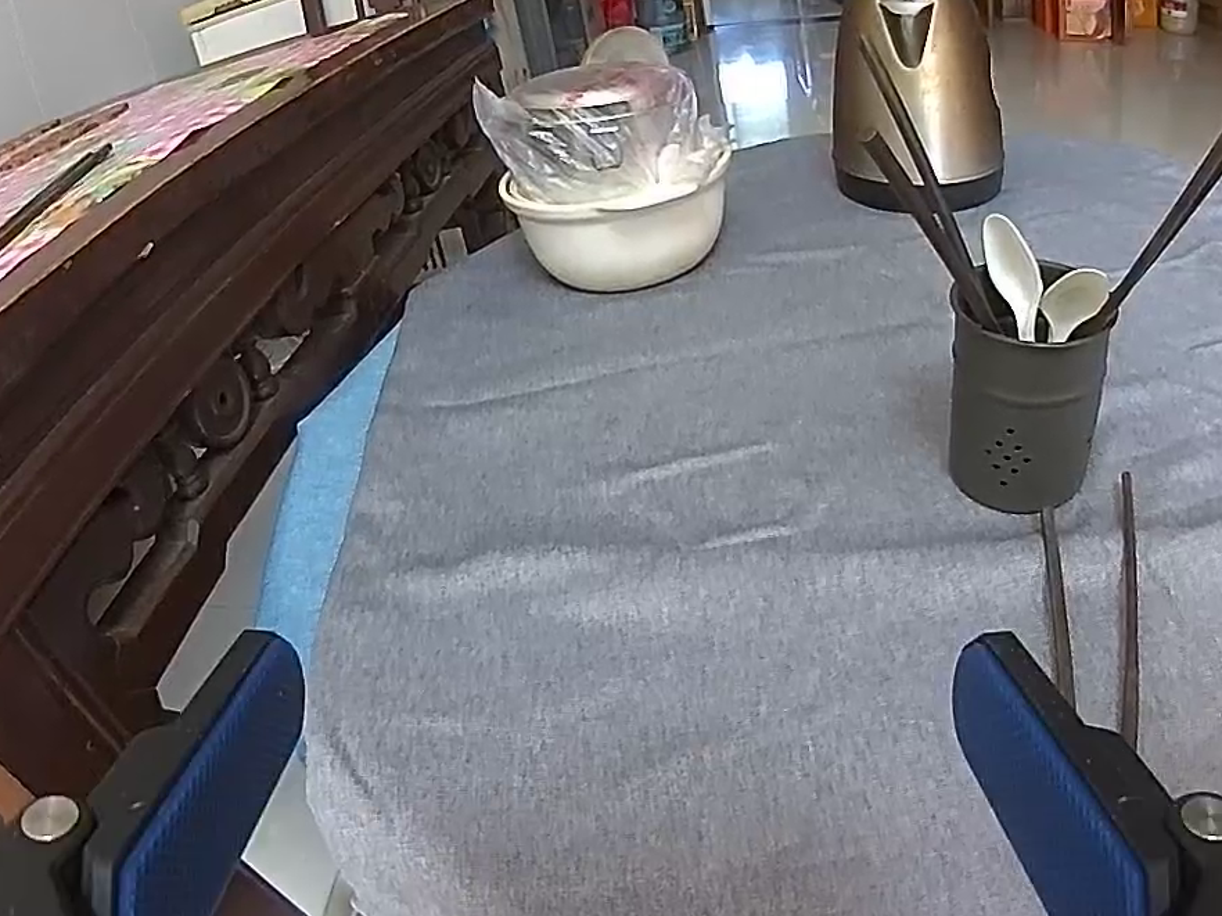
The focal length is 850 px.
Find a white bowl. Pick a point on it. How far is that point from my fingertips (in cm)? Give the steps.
Where the fingertips would meet: at (619, 628), depth ≈ 13.1 cm
White bowl: at (635, 245), depth ≈ 61.0 cm
Ahead = object depth - fingertip depth = 61.0 - 13.1 = 47.9 cm
Right of the fingertips ≈ 1.0 cm
Down from the fingertips ≈ -15.1 cm
Straight-line distance = √(ahead² + right² + down²) = √(47.9² + 1.0² + (-15.1)²) = 50.2 cm
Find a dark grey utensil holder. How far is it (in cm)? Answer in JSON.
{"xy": [1027, 401], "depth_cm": 34.8}
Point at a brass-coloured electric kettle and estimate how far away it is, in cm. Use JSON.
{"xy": [912, 7], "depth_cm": 59.0}
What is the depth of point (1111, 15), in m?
3.337
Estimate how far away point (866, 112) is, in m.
0.655
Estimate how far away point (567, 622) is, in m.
0.384
